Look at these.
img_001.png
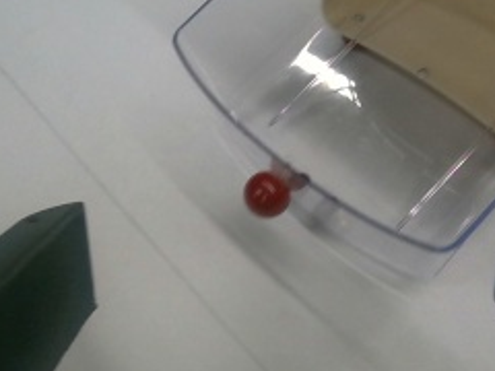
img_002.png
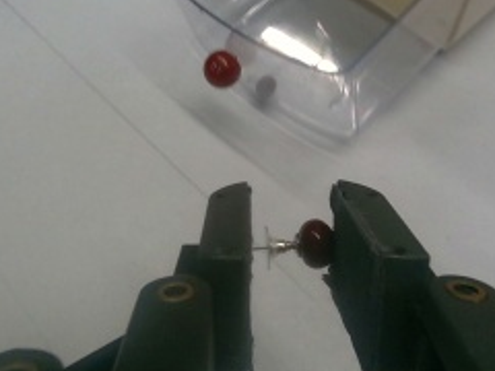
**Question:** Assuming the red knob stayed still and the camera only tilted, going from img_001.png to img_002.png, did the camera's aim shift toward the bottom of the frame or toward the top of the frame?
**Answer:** Toward the bottom of the frame.

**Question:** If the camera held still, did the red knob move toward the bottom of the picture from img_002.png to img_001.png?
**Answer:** Yes.

